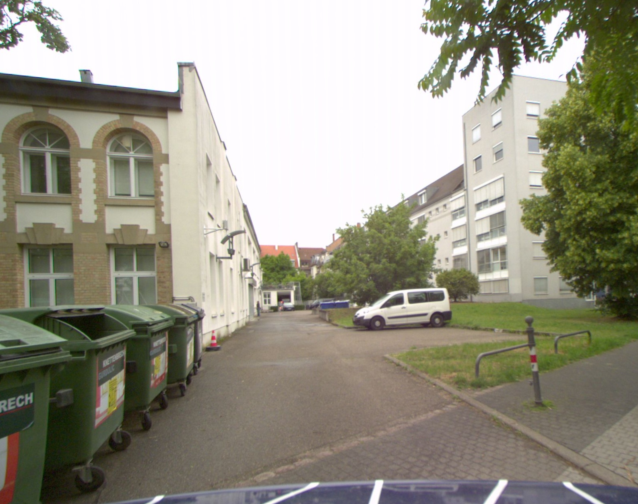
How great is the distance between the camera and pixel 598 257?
1272cm

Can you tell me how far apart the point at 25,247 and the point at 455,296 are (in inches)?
1127

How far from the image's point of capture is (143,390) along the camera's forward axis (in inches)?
176

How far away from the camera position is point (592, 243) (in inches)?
594

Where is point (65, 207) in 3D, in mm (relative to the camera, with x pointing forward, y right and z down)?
(12006, -6956, -1136)

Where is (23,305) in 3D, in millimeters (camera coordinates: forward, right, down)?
(11802, -8093, 1615)

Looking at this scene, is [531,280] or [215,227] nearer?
[215,227]

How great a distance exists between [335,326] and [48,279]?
14.3m

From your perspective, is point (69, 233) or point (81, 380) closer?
point (81, 380)

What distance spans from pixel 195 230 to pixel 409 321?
10.0 m

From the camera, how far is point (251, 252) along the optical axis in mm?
38214

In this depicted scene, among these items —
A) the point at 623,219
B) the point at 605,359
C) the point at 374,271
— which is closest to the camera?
the point at 605,359

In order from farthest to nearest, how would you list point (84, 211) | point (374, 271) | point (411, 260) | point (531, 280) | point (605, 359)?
point (531, 280), point (411, 260), point (374, 271), point (84, 211), point (605, 359)

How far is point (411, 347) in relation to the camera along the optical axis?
412 inches

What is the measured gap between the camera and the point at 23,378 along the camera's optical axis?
7.64 feet

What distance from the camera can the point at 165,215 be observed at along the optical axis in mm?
12233

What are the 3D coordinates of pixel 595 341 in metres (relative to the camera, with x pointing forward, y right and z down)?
(8.44, 7.40, 2.34)

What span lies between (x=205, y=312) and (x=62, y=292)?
13.2 feet

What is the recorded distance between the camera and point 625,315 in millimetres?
13625

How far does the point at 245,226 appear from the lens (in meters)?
30.8

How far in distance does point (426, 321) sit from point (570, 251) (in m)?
7.01

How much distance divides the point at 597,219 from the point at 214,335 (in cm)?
1552

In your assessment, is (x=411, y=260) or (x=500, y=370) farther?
(x=411, y=260)
